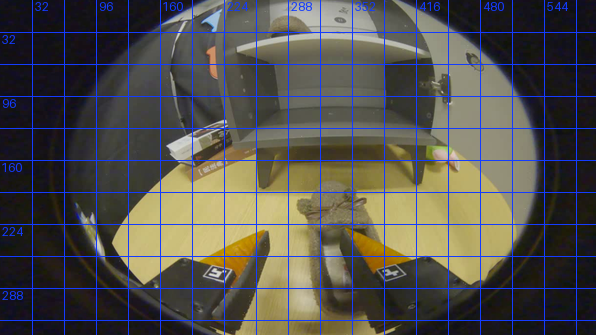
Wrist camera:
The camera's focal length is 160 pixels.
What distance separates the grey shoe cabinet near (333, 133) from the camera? 0.214 metres
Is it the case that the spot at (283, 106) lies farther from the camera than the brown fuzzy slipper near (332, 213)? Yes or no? Yes
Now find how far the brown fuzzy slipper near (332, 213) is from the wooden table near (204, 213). 0.241 metres
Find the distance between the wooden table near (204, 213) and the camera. 0.255 metres
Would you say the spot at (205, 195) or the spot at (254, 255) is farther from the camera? The spot at (205, 195)
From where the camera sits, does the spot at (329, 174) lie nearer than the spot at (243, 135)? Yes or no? No
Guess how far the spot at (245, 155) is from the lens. 0.437 metres
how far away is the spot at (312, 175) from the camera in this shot 0.329 metres
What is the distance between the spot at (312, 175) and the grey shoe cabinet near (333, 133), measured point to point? 0.138 metres
